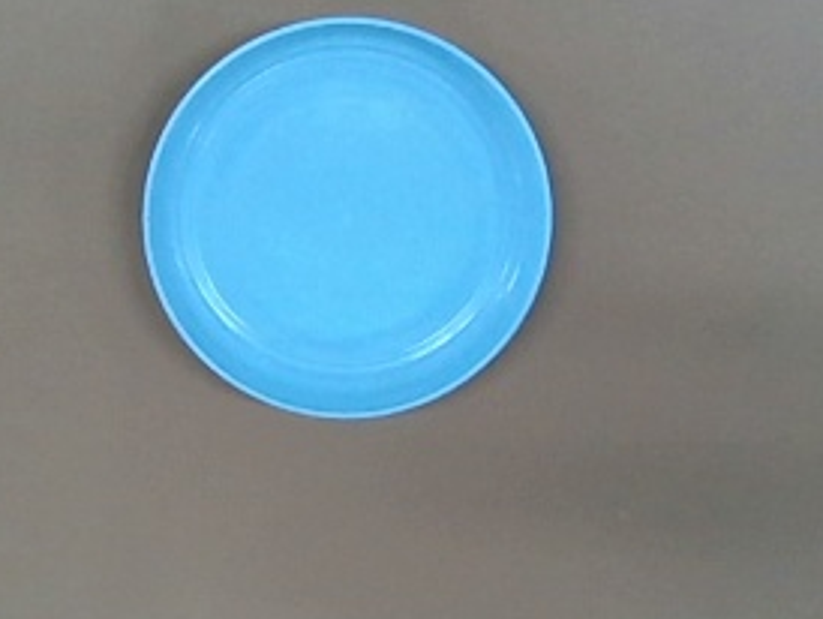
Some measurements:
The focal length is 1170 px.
<question>Test: the blue plate width greater than 11 cm?</question>
<answer>yes</answer>
<question>The blue plate is how far from the camera? [cm] Tell me briefly.</question>
<answer>Maybe 57.7 cm.</answer>
